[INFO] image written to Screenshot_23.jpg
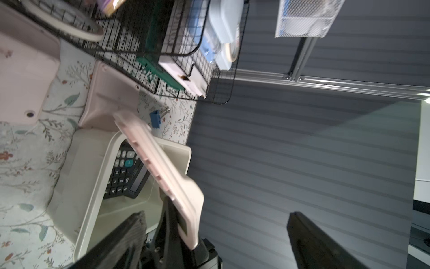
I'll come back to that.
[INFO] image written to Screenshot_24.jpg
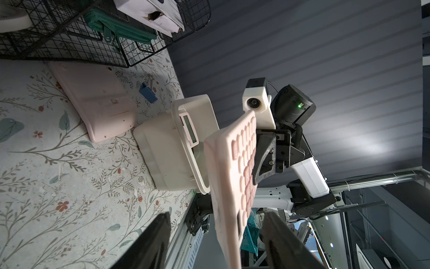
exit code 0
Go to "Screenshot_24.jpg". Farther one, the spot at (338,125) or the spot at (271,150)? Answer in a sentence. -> Checking the spot at (338,125) against the spot at (271,150), the farther from the camera turns out to be the spot at (338,125).
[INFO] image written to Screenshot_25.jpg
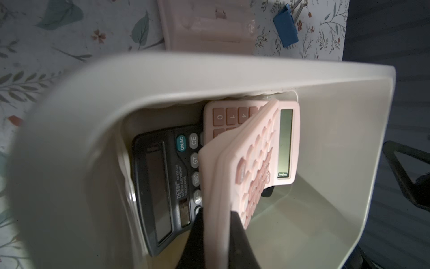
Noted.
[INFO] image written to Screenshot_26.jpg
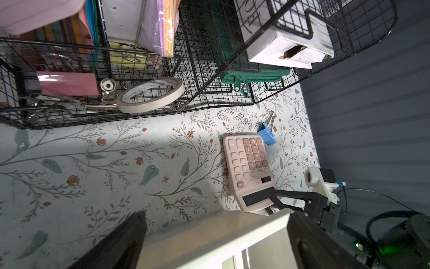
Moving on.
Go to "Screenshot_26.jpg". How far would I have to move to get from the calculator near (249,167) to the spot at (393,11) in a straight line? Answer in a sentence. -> The calculator near (249,167) and the spot at (393,11) sit about 57.8 centimetres from each other.
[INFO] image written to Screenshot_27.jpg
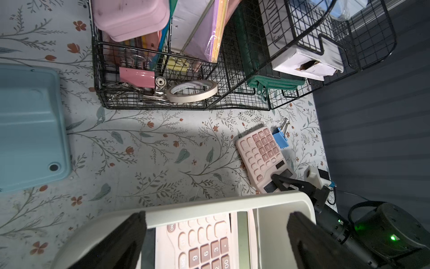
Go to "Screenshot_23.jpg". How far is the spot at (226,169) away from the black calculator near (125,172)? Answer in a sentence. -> The spot at (226,169) and the black calculator near (125,172) sit about 47.0 centimetres from each other.
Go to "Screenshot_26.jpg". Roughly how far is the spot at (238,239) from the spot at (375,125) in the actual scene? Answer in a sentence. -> The real-world distance between the spot at (238,239) and the spot at (375,125) is approximately 59.0 centimetres.
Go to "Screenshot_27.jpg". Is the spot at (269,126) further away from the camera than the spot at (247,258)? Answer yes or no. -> Yes
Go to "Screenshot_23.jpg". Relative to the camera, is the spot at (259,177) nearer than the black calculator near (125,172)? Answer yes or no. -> No
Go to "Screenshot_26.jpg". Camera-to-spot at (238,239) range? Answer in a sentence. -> The distance from the camera to the spot at (238,239) is 13.7 centimetres.
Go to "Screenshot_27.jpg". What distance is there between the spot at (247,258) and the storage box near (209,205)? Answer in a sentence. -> The direct distance between the spot at (247,258) and the storage box near (209,205) works out to 16.2 centimetres.
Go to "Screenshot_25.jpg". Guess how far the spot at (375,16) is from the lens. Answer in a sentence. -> Seen from the camera, the spot at (375,16) lies at a depth of 38.8 centimetres.
